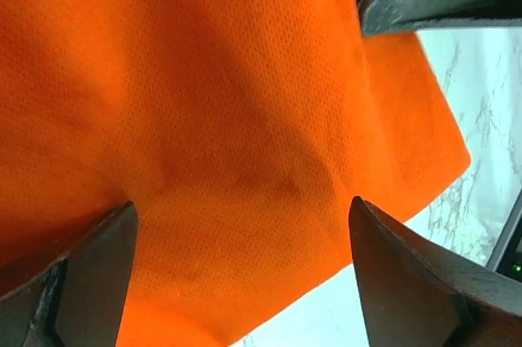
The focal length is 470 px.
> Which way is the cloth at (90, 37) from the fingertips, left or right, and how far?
1.5 in to the left
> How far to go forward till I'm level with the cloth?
0.8 in
